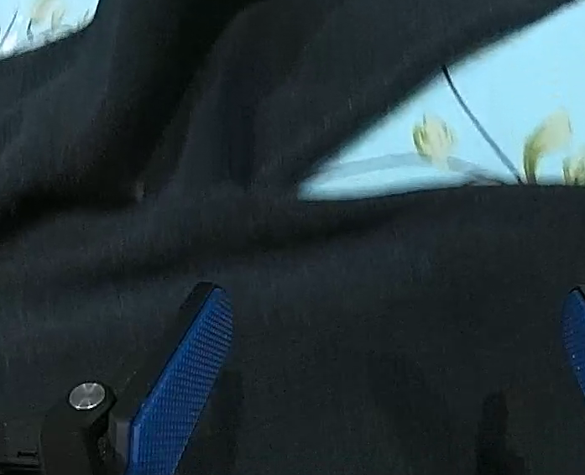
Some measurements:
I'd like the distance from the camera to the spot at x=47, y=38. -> ~28.3 centimeters.
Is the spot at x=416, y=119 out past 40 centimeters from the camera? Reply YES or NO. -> NO.
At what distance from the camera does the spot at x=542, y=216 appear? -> ~17.3 centimeters.
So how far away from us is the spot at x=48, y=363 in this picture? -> ~19.3 centimeters.
